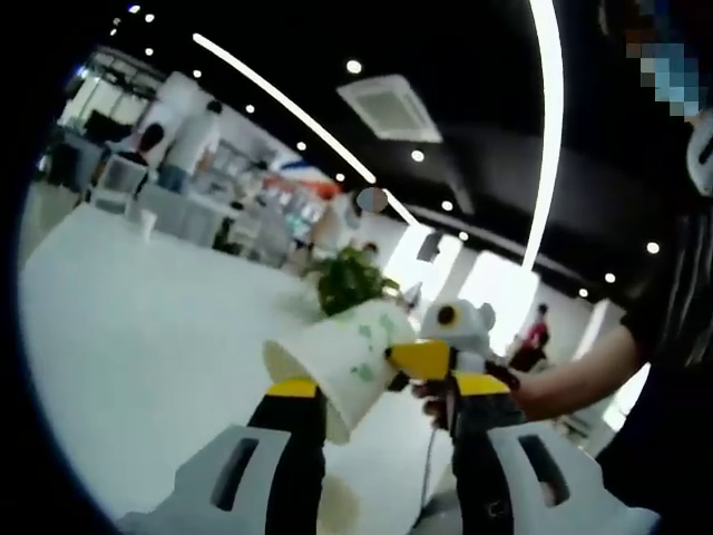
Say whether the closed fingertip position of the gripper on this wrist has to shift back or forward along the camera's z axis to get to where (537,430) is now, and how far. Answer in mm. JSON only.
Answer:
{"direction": "back", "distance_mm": 70}

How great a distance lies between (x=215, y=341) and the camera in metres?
0.40

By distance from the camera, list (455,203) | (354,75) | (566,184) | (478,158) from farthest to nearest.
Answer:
(455,203), (478,158), (566,184), (354,75)

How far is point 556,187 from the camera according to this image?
7.211 feet

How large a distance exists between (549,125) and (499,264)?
418.1 centimetres

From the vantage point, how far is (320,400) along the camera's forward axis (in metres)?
0.09

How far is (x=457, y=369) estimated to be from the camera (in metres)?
0.16

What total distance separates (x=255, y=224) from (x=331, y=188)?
3.70m

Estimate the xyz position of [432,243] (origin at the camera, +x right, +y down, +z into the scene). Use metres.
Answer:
(0.524, -0.311, 2.344)

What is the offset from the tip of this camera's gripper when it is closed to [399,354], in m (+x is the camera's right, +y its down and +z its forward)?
(0.013, -0.005, 0.005)

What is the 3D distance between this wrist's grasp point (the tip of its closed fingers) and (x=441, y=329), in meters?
0.14

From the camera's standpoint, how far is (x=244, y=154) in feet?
12.75

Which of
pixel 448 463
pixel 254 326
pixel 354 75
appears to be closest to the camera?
pixel 448 463

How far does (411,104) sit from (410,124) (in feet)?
1.04

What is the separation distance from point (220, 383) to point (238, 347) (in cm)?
14.1

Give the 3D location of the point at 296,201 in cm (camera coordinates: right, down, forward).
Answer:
(-156.6, -136.8, 409.6)

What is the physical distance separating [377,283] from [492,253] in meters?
5.03

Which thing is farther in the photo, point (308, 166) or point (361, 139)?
point (308, 166)

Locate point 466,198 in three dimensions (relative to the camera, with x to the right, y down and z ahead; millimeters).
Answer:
(1533, -1354, 3923)

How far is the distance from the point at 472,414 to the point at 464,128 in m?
2.95

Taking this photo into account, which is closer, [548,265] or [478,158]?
[478,158]

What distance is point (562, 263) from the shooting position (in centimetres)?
360.2

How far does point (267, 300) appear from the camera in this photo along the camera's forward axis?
0.79m

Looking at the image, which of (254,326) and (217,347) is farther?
(254,326)

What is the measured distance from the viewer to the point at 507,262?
4.87 metres

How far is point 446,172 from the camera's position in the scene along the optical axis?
11.330ft

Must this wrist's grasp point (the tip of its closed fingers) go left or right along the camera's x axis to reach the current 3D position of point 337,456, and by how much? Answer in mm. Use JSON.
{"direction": "left", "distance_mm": 68}
